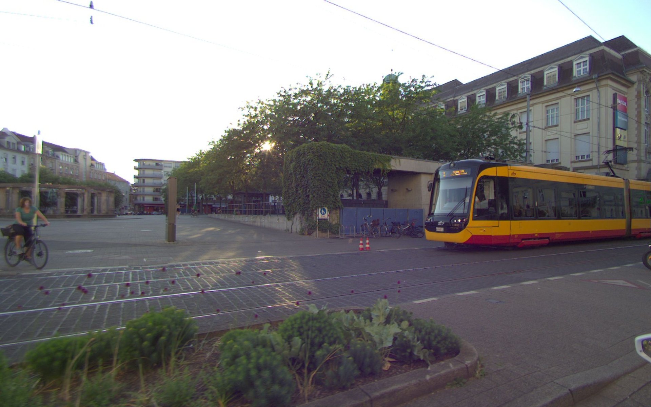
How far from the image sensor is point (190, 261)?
935 centimetres

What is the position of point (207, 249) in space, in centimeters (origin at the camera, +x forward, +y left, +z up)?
(1230, 444, -156)

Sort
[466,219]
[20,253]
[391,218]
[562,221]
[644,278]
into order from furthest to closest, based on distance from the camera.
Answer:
[391,218] > [562,221] > [466,219] > [20,253] > [644,278]

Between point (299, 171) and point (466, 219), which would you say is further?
point (299, 171)

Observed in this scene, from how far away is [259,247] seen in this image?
13.1m

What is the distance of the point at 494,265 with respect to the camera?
9160 millimetres

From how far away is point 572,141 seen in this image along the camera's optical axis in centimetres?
4211

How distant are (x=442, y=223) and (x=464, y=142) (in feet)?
69.0

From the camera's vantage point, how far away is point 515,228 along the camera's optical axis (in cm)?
1285

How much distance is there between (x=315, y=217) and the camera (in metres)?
17.8

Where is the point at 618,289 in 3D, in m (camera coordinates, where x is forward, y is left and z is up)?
(6.44, -5.61, -1.54)

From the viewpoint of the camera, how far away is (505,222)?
12601 mm

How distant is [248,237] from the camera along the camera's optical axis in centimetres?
1626

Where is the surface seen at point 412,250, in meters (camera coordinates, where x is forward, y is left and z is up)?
(12.28, -3.10, -1.57)

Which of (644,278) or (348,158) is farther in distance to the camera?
(348,158)

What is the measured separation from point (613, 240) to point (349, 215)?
13.7 m

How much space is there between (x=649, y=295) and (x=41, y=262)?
43.7ft

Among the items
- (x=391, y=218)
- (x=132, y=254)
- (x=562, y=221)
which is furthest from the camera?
(x=391, y=218)

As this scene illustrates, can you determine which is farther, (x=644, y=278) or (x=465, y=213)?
(x=465, y=213)

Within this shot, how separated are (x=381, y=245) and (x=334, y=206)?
4.95 m

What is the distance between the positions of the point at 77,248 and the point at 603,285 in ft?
50.5

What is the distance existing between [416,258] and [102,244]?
11.9 m

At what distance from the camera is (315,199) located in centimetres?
1804
